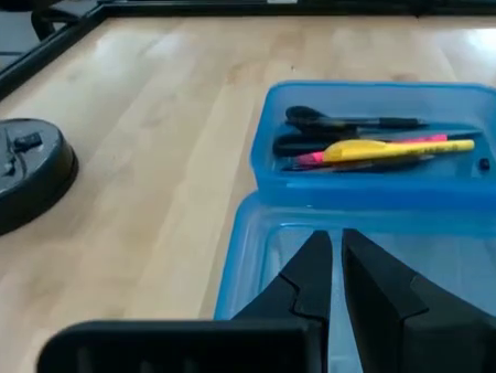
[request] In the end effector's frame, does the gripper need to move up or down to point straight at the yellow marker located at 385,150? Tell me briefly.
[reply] You'd move down.
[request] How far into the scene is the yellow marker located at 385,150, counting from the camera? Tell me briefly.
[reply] That's 0.313 m.
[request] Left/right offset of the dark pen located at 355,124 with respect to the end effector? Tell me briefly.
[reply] Roughly 0.044 m to the right.
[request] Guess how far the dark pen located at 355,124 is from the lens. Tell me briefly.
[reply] It's roughly 0.347 m from the lens.
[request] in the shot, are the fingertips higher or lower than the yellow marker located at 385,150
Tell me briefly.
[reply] The fingertips are lower in the shot.
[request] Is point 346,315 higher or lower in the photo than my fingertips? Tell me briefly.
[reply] In the photo, point 346,315 appears lower than the fingertips.
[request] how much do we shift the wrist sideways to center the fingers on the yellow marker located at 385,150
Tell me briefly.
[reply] Best guess: 0.065 m to the right.
